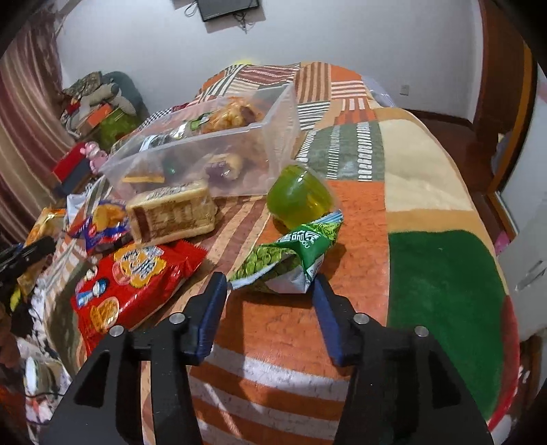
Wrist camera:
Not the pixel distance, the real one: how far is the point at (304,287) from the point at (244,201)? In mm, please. Roughly 121 millimeters in a straight line.
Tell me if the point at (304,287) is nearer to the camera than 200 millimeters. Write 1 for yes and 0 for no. 1
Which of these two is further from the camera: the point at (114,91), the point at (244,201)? The farther one is the point at (114,91).
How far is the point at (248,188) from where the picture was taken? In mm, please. The point at (248,188) sits about 194 millimeters away.
